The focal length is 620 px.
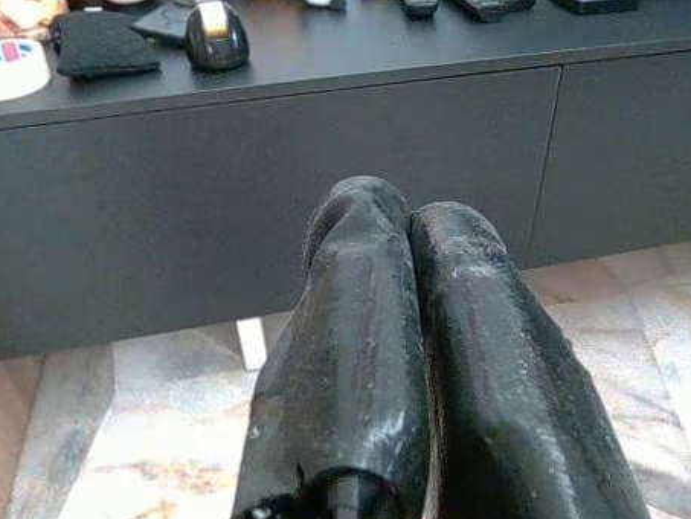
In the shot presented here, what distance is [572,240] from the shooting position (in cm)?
86.8

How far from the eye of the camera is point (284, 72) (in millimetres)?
656

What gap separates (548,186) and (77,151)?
0.57 m

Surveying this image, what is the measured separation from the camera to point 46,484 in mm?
905

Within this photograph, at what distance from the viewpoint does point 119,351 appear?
1086mm

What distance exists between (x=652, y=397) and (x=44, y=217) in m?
0.91

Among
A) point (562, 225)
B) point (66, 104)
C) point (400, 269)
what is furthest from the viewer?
point (562, 225)

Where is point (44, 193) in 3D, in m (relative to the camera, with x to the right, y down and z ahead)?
(-0.324, -0.072, 0.658)

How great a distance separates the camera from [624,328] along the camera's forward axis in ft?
3.52

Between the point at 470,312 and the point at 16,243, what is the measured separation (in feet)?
2.40

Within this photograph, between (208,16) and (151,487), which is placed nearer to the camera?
(208,16)

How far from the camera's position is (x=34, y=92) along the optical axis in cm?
63.0

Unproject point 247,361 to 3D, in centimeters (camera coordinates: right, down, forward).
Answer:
(-16.2, 16.5, 102.4)

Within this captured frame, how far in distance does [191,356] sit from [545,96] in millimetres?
715

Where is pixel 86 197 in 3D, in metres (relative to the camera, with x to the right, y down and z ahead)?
(-0.285, -0.069, 0.672)

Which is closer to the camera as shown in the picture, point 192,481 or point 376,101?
point 376,101

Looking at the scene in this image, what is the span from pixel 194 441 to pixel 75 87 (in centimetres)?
55.1

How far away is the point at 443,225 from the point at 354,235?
1.6cm

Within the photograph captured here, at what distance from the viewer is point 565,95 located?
716 mm

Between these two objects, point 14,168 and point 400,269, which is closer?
point 400,269

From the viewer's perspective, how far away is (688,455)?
89.6 centimetres

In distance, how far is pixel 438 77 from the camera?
66.8 centimetres

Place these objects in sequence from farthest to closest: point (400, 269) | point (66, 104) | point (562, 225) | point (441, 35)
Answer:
point (562, 225) > point (441, 35) > point (66, 104) > point (400, 269)
